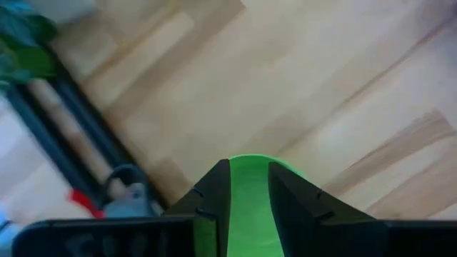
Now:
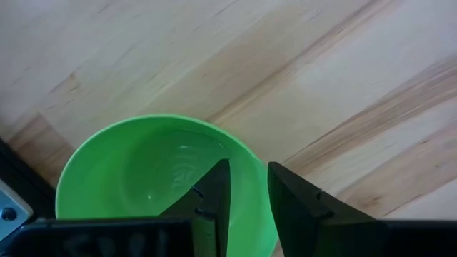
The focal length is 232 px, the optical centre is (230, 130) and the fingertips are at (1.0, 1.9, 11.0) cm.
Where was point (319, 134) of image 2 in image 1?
[348, 165]
